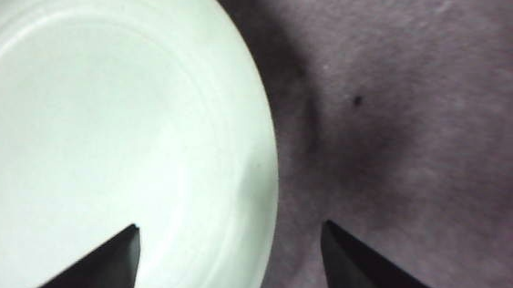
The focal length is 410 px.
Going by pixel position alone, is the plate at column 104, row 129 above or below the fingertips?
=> Above.
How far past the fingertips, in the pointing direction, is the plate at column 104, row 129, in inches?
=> ~2.7 inches.
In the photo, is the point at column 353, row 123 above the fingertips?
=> Yes.
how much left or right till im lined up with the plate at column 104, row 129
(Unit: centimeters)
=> Left: 5.7 centimeters.
